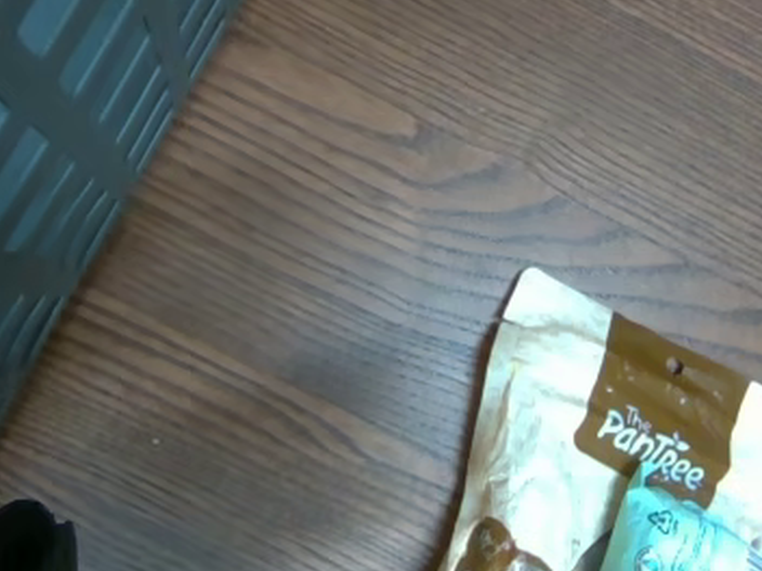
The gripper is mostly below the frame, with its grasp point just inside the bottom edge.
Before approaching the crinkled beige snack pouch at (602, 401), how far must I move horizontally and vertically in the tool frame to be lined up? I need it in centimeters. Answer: right: 8.0 / down: 8.9
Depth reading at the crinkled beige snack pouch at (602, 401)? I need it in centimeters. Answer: 28.1
